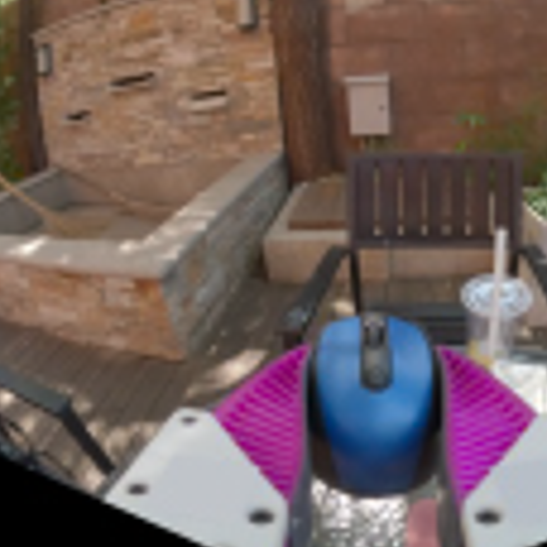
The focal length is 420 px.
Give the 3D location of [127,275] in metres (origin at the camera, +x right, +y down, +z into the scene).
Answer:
(-0.595, 0.030, 1.627)

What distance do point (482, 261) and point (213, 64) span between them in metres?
2.385

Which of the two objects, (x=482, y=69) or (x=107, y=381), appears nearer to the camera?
(x=107, y=381)

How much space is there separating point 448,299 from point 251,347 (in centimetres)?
92.4

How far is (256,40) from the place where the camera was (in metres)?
2.734

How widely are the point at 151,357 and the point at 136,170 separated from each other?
7.428 ft

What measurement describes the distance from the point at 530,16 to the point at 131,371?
3423 millimetres

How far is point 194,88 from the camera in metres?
3.056

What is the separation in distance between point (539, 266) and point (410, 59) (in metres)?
2.457

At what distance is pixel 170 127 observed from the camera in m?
3.276

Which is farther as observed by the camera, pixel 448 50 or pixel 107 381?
pixel 448 50

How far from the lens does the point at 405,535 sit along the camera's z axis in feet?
1.071

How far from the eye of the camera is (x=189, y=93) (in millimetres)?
3087

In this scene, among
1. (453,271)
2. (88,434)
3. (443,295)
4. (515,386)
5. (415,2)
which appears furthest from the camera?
(415,2)

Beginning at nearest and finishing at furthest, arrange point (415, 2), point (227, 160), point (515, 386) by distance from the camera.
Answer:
point (515, 386), point (415, 2), point (227, 160)

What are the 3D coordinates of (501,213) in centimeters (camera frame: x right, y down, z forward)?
(59.2, -14.4, 97.7)

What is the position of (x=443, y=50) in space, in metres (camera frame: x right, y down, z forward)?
(1.212, -1.633, 2.588)

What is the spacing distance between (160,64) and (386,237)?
2792 millimetres

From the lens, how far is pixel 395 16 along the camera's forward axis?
2.572 m

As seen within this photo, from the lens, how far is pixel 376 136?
303.9 cm

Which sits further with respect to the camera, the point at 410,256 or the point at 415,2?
the point at 415,2

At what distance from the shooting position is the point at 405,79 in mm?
2783

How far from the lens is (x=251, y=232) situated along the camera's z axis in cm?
243.8
